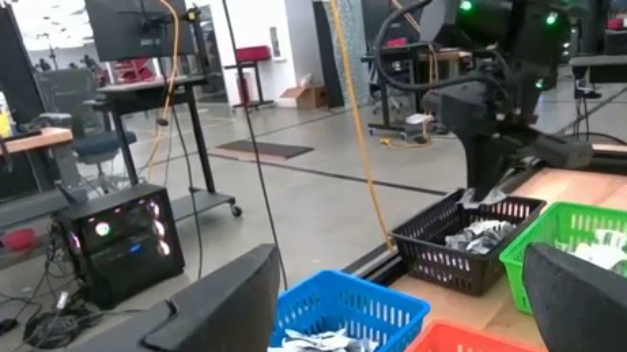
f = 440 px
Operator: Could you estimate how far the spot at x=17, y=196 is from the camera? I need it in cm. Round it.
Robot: 226
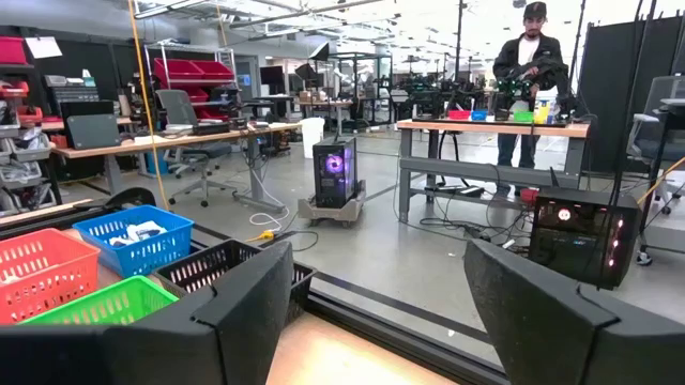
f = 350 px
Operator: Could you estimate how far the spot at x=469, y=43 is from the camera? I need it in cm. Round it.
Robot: 434
